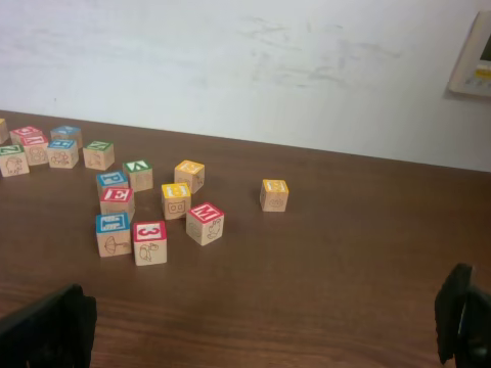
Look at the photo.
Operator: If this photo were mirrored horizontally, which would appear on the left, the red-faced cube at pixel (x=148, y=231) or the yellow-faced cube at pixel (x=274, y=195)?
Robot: The yellow-faced cube.
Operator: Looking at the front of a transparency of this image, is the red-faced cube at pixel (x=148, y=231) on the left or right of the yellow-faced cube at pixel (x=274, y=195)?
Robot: Left.
